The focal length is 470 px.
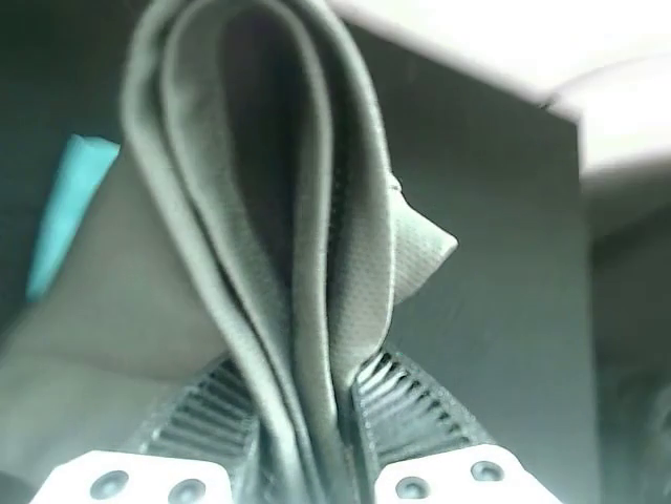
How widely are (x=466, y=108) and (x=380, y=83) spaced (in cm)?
8.5

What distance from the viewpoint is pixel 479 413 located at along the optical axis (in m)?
0.345

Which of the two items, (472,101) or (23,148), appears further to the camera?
(472,101)

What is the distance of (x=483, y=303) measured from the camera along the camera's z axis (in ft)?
1.204

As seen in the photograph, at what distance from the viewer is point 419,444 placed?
0.070 m

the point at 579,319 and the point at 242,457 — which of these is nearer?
the point at 242,457

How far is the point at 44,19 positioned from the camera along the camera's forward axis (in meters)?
0.269

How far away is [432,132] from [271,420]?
33.7 cm

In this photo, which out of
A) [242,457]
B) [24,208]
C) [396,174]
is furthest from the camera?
[396,174]

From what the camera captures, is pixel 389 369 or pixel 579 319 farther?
pixel 579 319

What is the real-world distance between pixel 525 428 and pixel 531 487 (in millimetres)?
339

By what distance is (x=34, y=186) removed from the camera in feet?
0.816

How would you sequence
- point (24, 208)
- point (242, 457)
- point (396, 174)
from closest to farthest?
point (242, 457) < point (24, 208) < point (396, 174)

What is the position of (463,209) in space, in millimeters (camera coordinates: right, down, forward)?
(106, -29, 378)

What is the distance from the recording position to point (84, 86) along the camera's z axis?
0.888ft

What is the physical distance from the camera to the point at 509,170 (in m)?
0.410

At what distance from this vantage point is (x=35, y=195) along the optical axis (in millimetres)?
248

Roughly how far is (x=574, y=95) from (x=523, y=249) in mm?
175

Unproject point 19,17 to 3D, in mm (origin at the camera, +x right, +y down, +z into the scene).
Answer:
(-173, -127, 264)

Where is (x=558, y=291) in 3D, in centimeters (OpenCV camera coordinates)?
(19.3, 3.9, 40.5)

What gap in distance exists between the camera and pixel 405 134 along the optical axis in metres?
0.368

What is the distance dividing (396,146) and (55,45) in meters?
0.229
